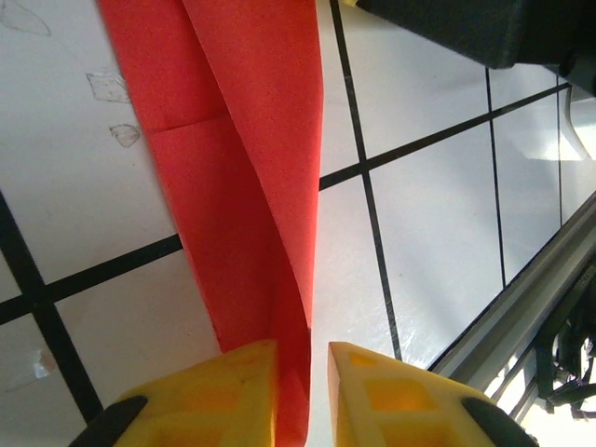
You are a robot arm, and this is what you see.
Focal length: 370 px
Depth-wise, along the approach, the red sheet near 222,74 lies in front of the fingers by 22 millimetres.
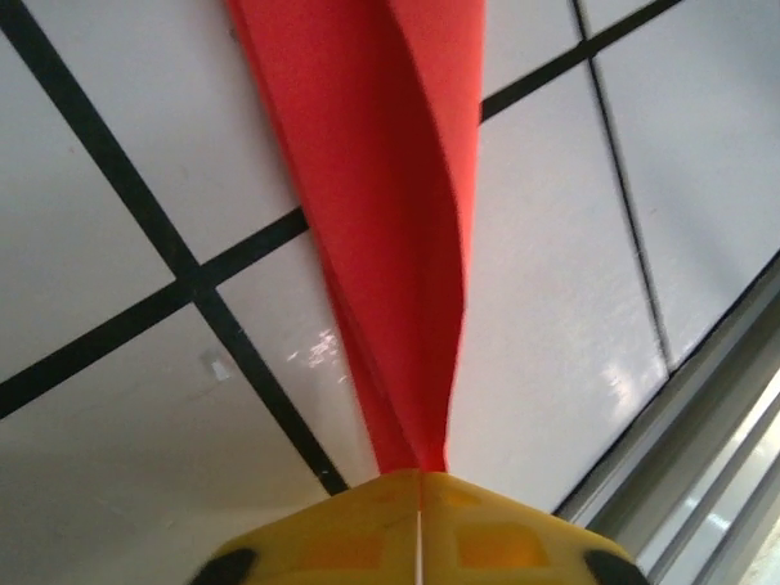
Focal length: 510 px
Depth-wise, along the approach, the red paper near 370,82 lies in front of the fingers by 26 millimetres.
